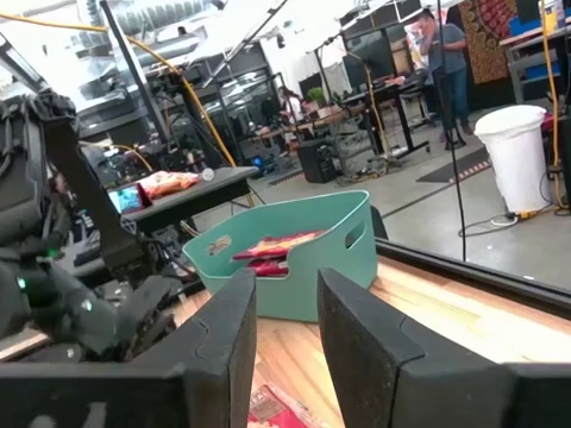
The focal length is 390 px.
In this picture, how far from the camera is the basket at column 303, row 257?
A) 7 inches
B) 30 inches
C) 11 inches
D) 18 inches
D) 18 inches

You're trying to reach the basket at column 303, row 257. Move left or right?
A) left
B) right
B) right

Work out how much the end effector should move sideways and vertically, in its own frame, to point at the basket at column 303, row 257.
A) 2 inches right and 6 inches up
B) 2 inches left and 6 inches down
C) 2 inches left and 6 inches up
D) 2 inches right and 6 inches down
D) 2 inches right and 6 inches down

